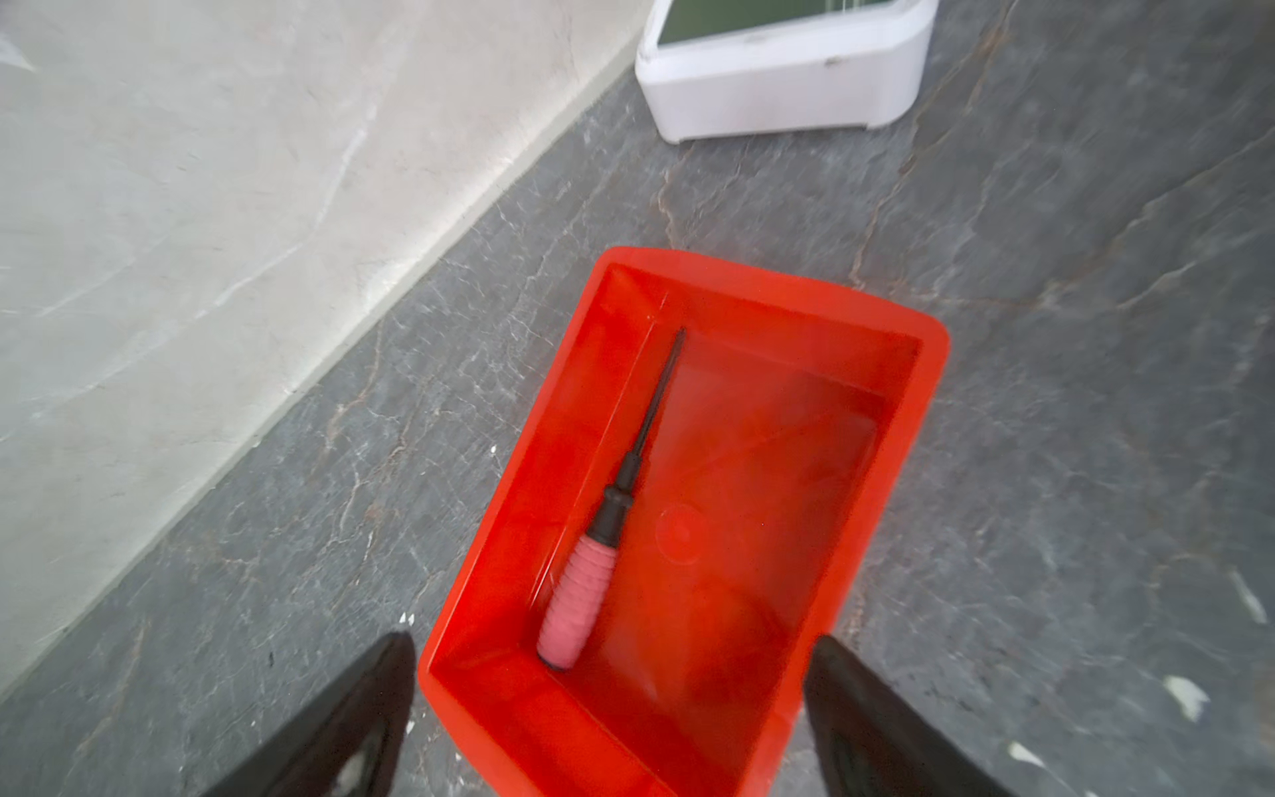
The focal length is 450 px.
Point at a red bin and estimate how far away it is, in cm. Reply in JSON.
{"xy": [925, 386], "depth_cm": 13.6}
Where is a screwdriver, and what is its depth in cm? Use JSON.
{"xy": [599, 545], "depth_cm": 21.0}
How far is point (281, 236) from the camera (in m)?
0.310
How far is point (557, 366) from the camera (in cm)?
19.7
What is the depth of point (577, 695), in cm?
21.0
